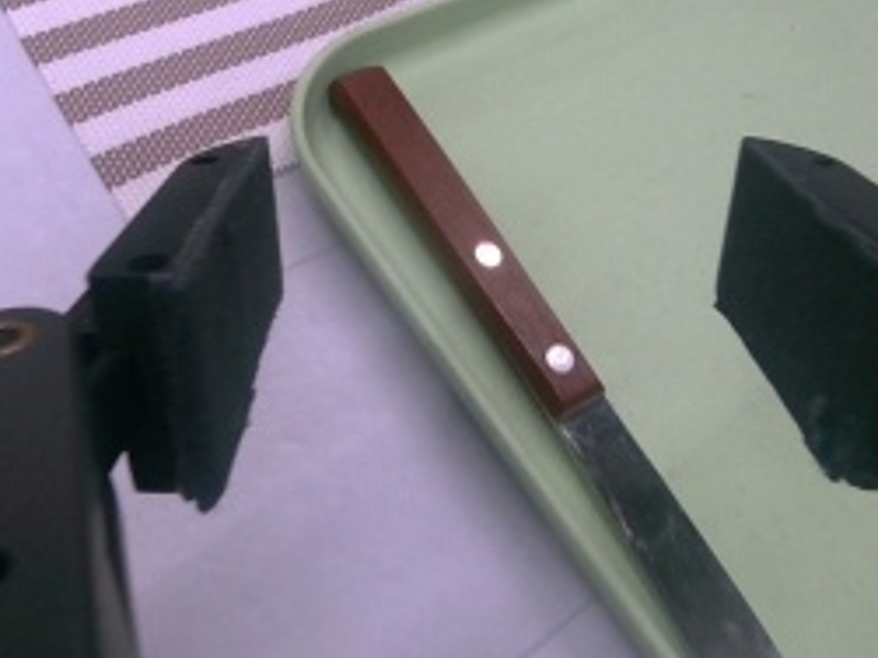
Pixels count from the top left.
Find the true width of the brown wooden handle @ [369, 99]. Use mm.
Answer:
14 millimeters
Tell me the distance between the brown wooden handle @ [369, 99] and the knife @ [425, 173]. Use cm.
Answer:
2.6 centimeters
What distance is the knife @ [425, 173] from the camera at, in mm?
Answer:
178 millimeters
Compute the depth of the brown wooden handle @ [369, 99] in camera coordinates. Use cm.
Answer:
18.7 centimeters
